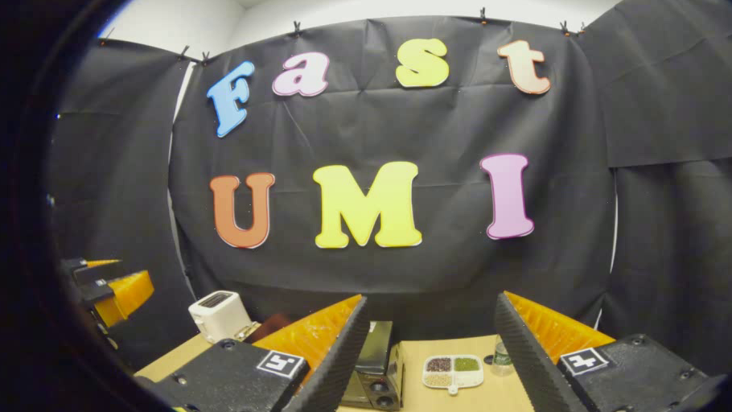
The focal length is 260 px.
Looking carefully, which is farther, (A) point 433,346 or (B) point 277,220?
(B) point 277,220

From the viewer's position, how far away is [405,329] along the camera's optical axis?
0.810m

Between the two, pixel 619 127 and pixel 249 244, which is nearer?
pixel 619 127

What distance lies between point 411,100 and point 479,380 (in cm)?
99.2

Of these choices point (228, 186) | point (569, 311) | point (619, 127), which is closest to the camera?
point (619, 127)

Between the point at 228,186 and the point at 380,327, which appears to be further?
the point at 228,186

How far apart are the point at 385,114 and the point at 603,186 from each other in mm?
847

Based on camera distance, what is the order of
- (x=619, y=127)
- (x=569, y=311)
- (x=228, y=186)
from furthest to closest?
(x=228, y=186) > (x=569, y=311) > (x=619, y=127)

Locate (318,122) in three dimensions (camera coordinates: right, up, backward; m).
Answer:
(-0.178, 0.329, -0.876)

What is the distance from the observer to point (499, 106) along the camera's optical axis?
74.4 cm

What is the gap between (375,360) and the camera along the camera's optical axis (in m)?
0.439

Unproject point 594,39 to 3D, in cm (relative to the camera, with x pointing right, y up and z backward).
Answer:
(87.7, 79.3, -52.0)

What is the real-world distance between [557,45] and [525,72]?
30.2cm

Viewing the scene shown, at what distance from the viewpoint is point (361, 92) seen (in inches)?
33.73

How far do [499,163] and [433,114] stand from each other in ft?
0.957

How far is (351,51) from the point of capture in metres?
0.861

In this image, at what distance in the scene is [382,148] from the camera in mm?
845

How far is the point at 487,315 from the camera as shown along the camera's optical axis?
74.8 cm

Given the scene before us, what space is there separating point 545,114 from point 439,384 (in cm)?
101.0

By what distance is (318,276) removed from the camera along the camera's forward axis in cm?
86.7

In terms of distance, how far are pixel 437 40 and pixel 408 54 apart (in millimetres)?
143

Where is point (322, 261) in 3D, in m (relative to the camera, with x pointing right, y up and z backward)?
(-0.152, -0.211, -0.865)

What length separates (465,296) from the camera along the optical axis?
76.7cm
